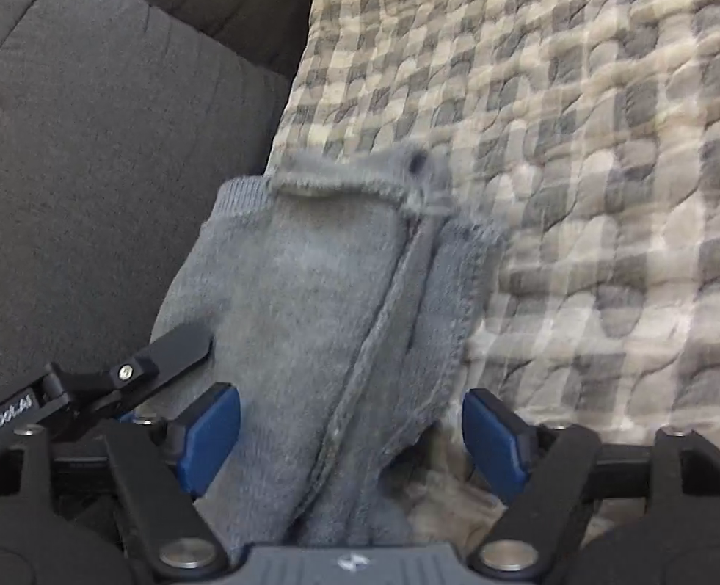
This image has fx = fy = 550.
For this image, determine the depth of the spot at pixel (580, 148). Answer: 17.7 centimetres
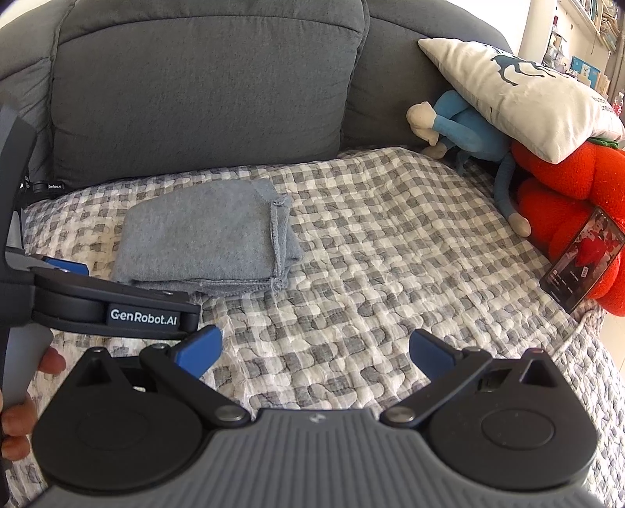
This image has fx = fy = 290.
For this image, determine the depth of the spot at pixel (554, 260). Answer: 35.8 centimetres
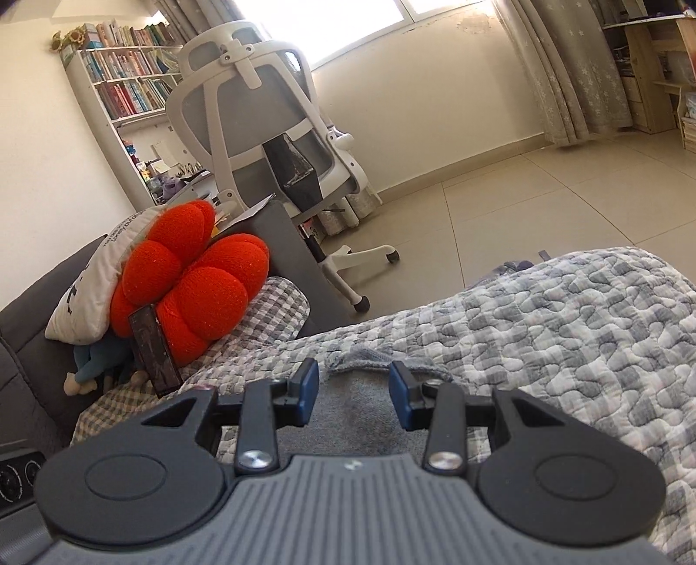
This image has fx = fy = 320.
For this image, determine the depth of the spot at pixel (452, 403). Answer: 8.4 centimetres
